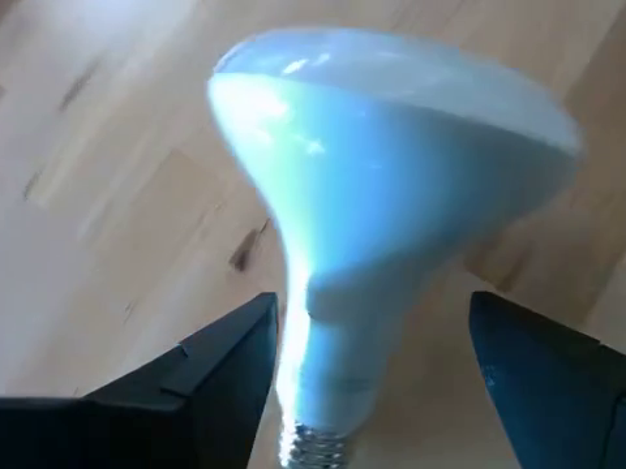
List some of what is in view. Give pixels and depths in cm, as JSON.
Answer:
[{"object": "lightbulb", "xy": [380, 209], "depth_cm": 8.3}]

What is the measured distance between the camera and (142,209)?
17.7 cm

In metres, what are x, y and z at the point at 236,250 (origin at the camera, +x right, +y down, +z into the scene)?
(-0.029, 0.006, 0.164)

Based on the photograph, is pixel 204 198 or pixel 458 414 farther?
pixel 204 198

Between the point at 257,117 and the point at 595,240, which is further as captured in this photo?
the point at 595,240

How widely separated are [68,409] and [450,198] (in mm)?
68

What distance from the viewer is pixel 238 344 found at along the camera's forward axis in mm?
74

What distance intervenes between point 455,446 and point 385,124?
0.11 meters

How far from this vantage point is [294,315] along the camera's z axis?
0.357 ft

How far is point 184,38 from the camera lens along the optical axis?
190mm

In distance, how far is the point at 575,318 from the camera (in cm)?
13.2

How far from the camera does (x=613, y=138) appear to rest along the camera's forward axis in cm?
14.0

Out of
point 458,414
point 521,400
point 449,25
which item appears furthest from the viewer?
point 449,25

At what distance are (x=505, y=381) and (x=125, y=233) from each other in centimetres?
15.0

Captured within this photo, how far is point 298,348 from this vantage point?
110 mm

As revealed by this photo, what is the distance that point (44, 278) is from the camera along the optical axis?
18.0 centimetres

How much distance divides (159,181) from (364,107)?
12.7 centimetres

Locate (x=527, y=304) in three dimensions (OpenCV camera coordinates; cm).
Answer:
(7.2, 2.3, 13.6)
